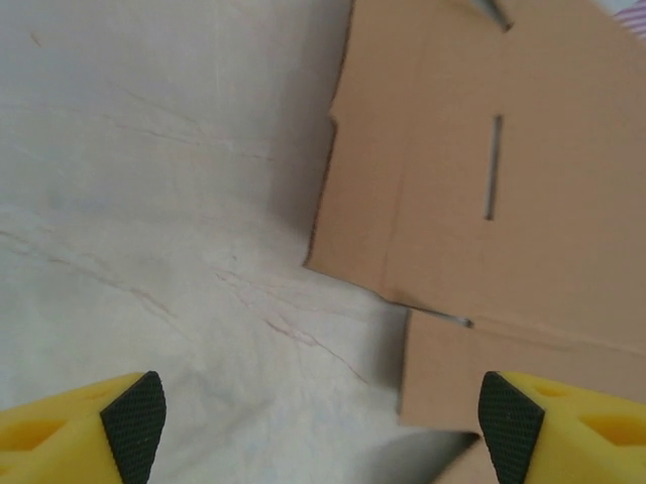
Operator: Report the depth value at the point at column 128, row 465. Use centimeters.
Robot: 7.6 centimeters
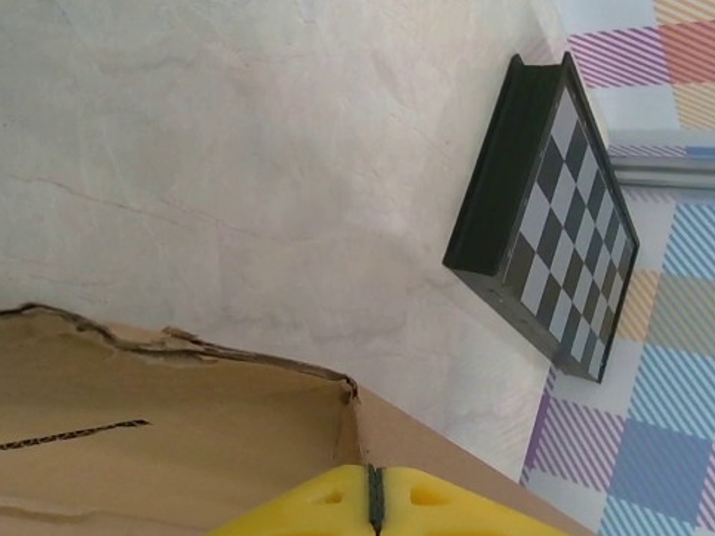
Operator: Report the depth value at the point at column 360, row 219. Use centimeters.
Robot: 33.3 centimeters
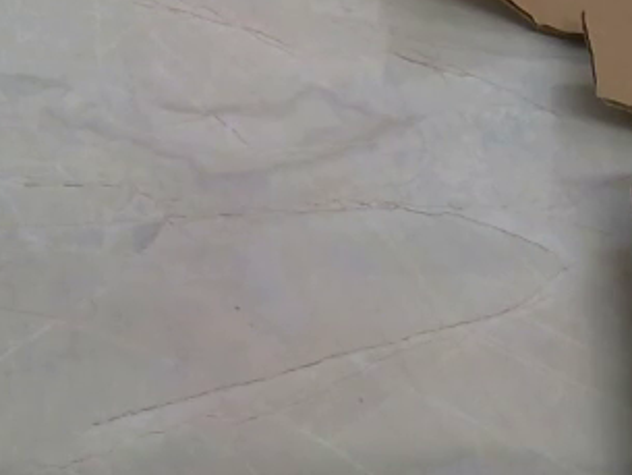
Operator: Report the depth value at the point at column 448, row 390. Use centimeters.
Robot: 17.5 centimeters
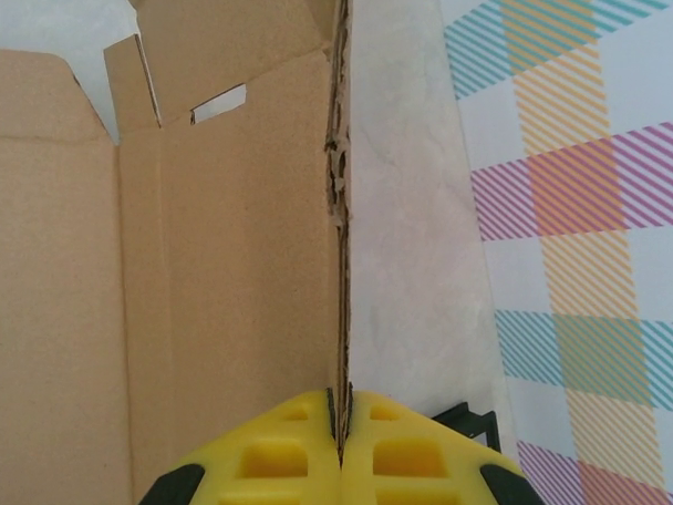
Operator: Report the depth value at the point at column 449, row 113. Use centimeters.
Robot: 52.2 centimeters
